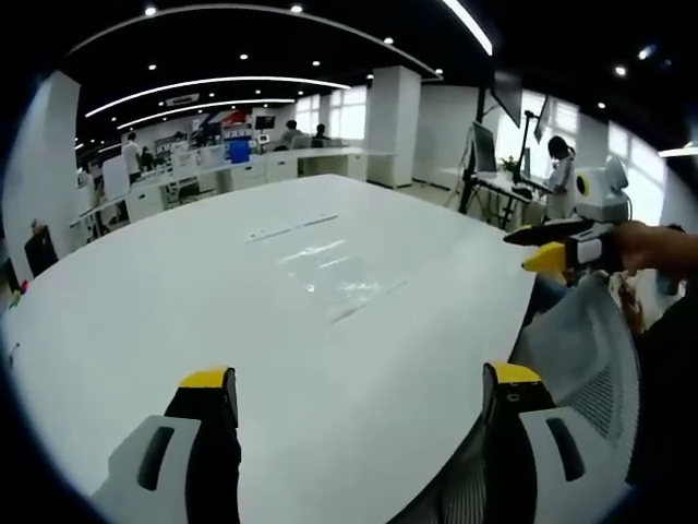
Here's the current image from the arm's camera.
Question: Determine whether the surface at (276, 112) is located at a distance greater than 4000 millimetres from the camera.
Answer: Yes

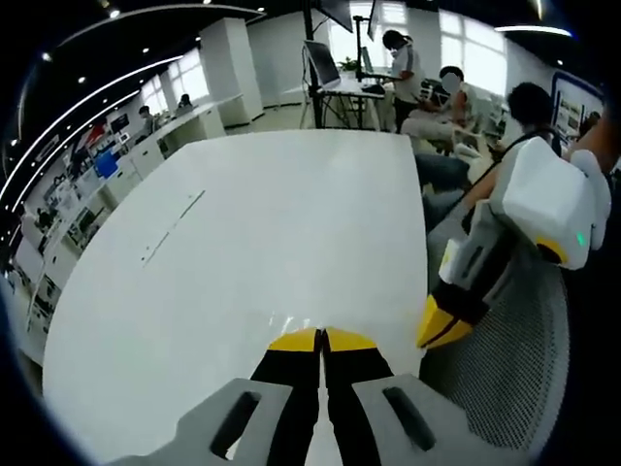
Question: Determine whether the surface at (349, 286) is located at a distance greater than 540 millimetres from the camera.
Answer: No

